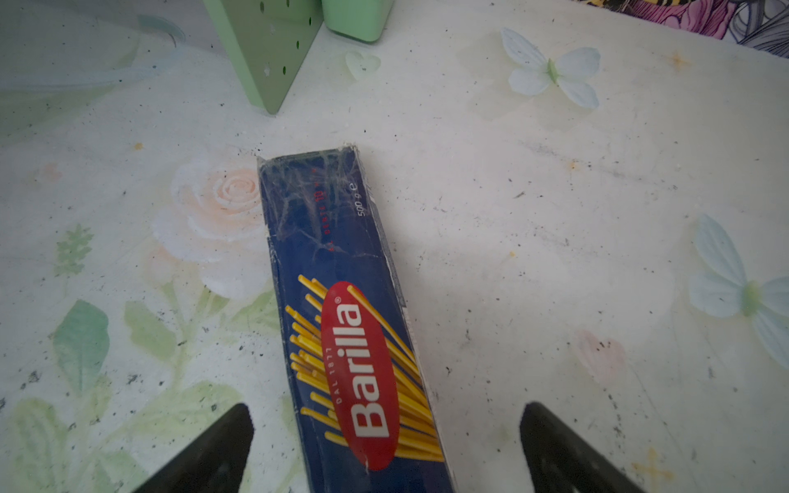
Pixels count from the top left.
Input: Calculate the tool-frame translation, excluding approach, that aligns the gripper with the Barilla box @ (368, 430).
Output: Go 7 millimeters left and 37 millimeters down.
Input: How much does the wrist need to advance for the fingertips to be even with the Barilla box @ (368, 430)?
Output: The Barilla box @ (368, 430): 20 millimeters.
